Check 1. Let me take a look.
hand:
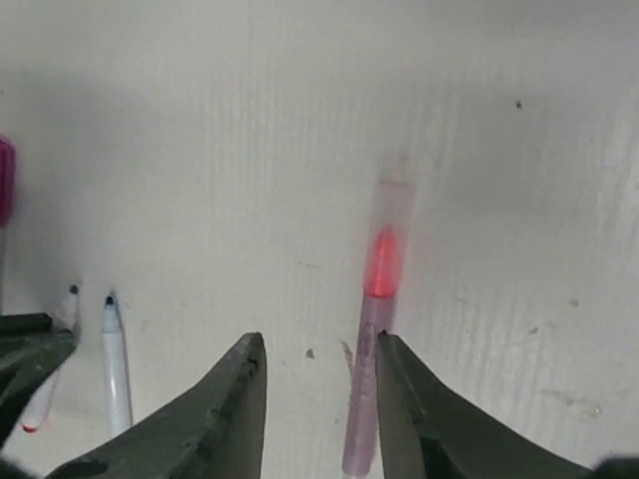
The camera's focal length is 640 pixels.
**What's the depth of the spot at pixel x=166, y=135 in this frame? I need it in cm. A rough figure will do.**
26 cm

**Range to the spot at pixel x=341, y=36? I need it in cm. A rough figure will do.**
22 cm

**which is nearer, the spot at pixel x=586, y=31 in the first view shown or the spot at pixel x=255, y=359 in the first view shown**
the spot at pixel x=255, y=359 in the first view shown

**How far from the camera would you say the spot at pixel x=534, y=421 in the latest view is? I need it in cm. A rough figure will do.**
23 cm

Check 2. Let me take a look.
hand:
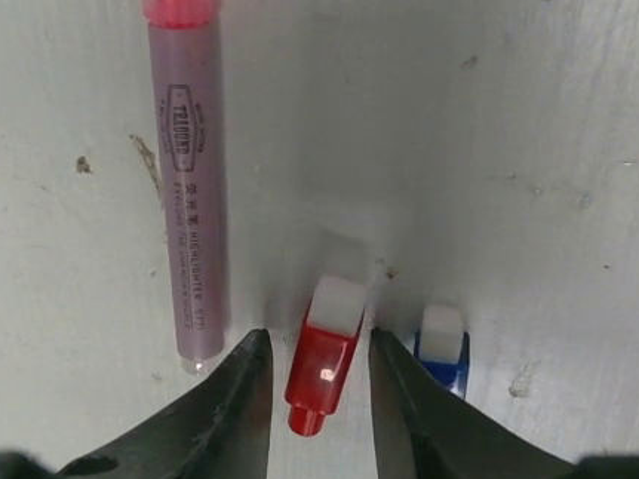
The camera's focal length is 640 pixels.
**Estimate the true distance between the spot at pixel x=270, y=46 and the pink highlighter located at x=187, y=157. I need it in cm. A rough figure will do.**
3 cm

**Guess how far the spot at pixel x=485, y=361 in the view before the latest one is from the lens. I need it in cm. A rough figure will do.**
23 cm

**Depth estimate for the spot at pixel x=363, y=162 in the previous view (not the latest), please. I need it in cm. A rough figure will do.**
23 cm

